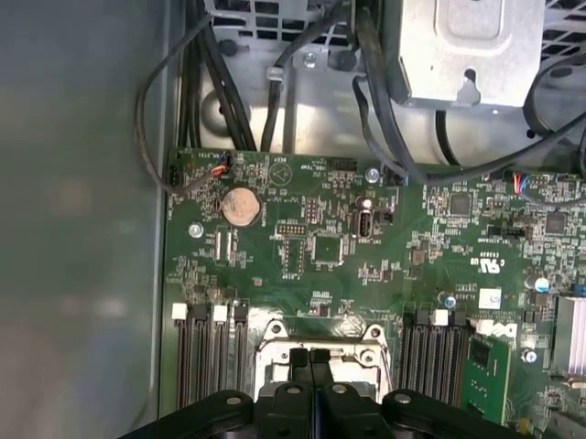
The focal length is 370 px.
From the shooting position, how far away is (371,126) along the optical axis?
8.36 inches

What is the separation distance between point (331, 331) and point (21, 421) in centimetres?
14.6

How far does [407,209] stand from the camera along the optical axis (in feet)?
0.666

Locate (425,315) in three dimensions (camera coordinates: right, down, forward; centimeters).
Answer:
(7.0, 4.7, 18.7)

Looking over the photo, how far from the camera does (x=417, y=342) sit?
0.669ft

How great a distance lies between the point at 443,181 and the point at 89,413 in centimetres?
18.8

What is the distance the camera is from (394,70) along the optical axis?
0.123 meters

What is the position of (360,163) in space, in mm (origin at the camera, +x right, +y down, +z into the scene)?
(38, -33, 200)

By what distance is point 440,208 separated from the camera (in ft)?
0.670

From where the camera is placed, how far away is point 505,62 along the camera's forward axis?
11.9cm

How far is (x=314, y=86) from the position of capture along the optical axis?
211 mm

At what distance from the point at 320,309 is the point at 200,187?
0.309 feet

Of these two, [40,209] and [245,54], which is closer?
[40,209]

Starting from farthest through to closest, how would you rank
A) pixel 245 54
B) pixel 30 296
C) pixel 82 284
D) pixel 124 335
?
pixel 245 54
pixel 124 335
pixel 82 284
pixel 30 296

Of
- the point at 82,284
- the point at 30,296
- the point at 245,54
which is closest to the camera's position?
the point at 30,296

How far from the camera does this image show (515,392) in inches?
8.33

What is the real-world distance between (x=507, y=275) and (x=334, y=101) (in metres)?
0.142

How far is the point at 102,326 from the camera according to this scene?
0.132 m

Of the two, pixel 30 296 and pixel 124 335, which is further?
pixel 124 335

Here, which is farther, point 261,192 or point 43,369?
point 261,192

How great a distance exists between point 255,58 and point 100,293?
0.154 m

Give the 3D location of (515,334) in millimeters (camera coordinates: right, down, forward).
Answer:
(131, 65, 210)

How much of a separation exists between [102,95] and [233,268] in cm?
10.8
